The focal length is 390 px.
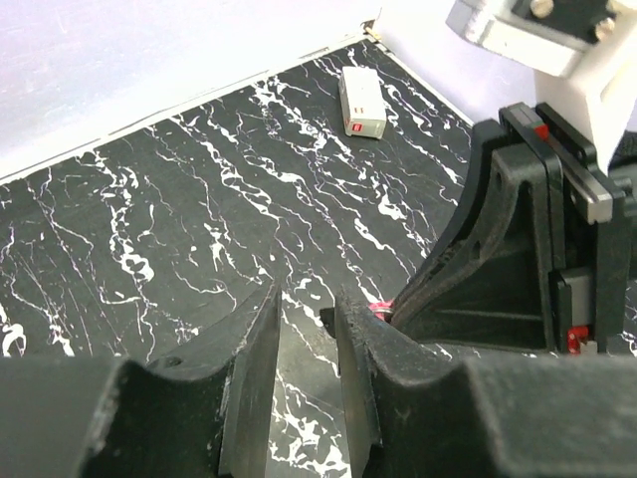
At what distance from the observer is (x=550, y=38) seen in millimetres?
119

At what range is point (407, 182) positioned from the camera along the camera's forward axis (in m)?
0.549

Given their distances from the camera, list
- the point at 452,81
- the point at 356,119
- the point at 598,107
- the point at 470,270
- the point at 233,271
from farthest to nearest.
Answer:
the point at 452,81 → the point at 356,119 → the point at 233,271 → the point at 470,270 → the point at 598,107

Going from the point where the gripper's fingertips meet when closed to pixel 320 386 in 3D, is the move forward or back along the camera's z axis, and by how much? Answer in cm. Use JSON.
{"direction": "forward", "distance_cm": 24.7}

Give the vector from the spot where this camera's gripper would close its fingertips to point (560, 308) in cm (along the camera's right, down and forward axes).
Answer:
(10.5, 0.9, 1.0)

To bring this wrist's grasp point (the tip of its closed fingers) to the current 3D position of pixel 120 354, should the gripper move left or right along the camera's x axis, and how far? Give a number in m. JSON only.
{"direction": "left", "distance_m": 0.185}

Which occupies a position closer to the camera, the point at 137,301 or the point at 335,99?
the point at 137,301

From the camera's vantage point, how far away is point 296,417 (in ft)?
1.238

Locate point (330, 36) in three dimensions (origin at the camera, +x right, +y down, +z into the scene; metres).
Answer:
(0.034, -0.361, 0.683)

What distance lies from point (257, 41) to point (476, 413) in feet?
2.113

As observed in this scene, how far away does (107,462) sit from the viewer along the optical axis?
33mm

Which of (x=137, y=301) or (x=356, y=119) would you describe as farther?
(x=356, y=119)

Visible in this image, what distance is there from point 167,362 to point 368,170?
50.2 centimetres

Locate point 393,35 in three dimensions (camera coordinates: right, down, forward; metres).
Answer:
(0.156, -0.390, 0.733)

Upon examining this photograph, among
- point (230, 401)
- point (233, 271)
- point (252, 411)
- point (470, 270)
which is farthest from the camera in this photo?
point (233, 271)

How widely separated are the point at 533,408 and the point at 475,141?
160 millimetres

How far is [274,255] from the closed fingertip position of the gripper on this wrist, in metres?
0.314

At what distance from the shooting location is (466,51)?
63.5cm

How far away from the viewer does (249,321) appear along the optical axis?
10.2 cm

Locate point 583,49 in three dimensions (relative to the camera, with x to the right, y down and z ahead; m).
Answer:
(0.085, -0.060, 0.120)

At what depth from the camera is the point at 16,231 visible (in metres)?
0.424

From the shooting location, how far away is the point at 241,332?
94 millimetres

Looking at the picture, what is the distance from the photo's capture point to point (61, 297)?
1.304 feet

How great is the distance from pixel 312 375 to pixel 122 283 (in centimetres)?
22.3

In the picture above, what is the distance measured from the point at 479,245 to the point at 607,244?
0.147 feet

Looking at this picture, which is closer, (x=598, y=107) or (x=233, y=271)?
(x=598, y=107)

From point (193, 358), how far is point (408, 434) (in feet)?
0.145
